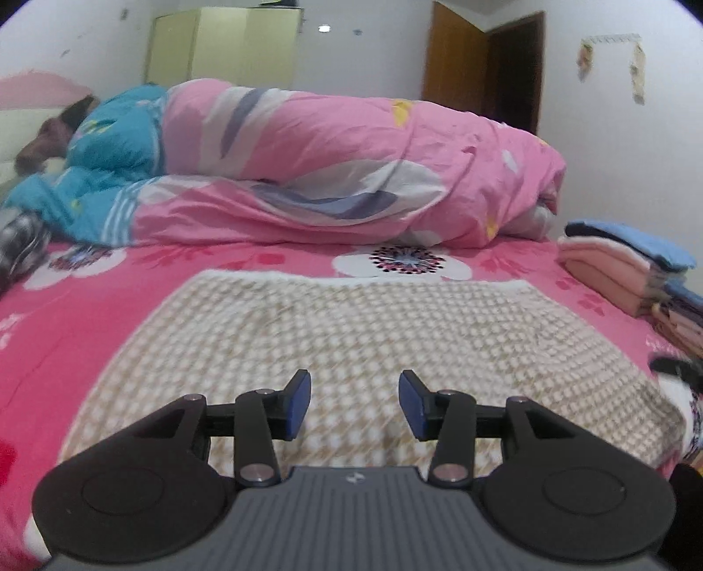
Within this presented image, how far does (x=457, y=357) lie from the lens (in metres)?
0.236

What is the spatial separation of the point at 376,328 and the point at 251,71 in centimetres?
223.0

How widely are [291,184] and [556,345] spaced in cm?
47.3

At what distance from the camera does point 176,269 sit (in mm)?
438

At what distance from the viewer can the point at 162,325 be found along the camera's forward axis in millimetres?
228

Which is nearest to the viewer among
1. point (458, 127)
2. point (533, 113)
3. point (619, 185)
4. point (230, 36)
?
point (458, 127)

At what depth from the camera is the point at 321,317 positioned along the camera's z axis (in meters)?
0.267

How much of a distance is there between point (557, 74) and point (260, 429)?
8.121 ft

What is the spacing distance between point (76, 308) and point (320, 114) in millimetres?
480

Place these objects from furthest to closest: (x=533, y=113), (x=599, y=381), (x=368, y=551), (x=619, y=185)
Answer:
(x=533, y=113), (x=619, y=185), (x=599, y=381), (x=368, y=551)

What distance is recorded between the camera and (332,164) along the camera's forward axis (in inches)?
20.12

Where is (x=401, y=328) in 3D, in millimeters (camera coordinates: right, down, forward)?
(39, 22, 260)

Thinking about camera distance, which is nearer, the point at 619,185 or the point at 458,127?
the point at 458,127

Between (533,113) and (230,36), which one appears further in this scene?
(533,113)

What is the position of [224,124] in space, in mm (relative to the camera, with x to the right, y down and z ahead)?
(-230, -313, 492)

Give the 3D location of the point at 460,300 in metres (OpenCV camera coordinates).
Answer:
(0.105, 0.000, 0.309)

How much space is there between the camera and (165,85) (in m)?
1.581

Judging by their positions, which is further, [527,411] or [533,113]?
[533,113]

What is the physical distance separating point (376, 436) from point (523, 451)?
0.120 meters

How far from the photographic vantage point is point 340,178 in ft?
1.716

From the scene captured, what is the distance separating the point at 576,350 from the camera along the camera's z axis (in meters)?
0.265

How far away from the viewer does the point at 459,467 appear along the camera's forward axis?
6.2 cm

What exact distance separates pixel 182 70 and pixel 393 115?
194.7cm
